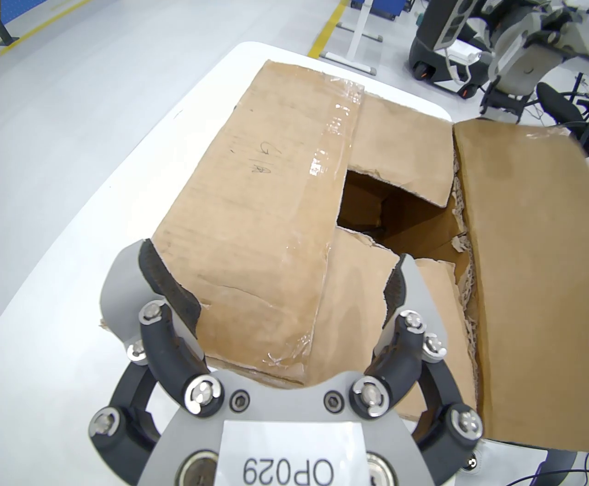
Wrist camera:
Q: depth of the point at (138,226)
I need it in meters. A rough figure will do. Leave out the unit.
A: 0.31
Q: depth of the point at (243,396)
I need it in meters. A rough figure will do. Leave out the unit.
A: 0.06
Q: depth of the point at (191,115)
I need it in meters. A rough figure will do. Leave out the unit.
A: 0.42
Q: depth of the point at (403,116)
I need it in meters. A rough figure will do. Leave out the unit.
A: 0.24
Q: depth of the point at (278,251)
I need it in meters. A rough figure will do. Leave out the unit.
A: 0.15
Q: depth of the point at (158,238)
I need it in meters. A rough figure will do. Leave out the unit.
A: 0.15
